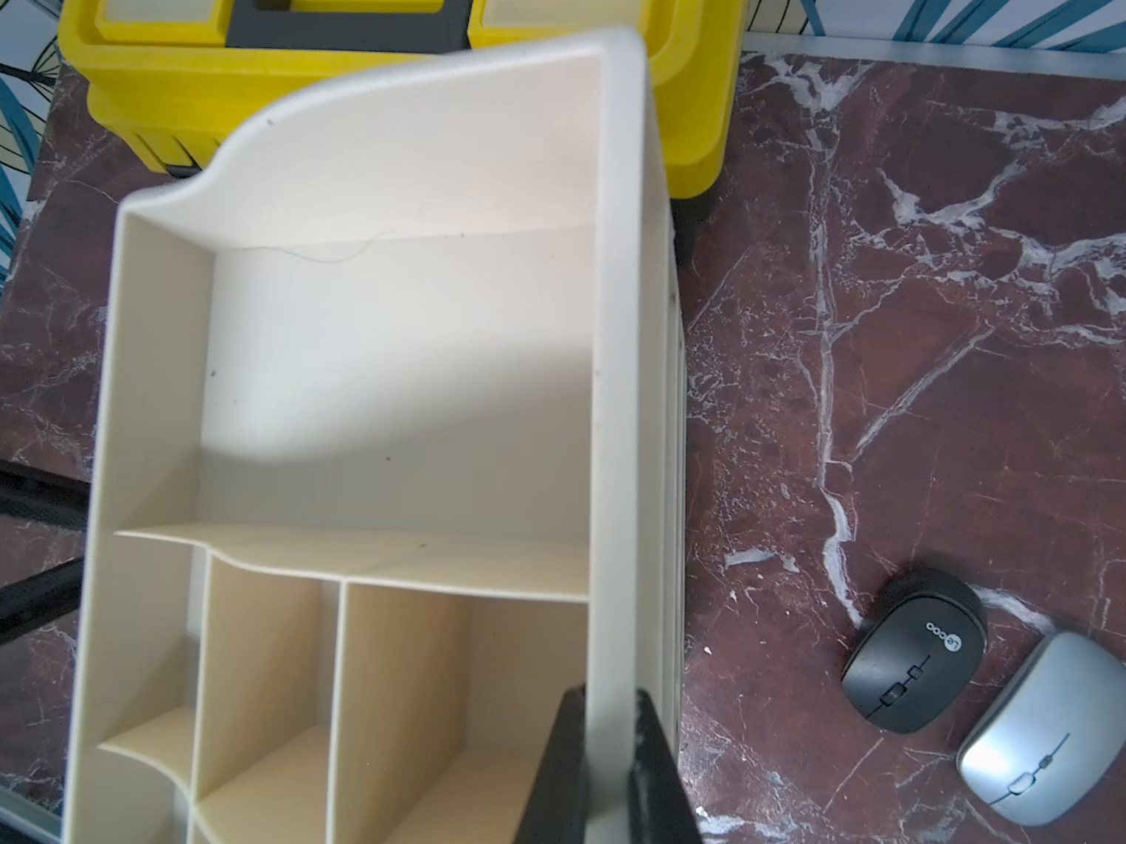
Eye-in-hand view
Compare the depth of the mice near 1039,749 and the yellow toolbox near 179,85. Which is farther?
mice
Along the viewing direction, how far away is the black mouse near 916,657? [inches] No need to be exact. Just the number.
12
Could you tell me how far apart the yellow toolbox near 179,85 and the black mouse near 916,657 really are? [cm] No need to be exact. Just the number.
50
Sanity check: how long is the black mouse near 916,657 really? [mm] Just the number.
99
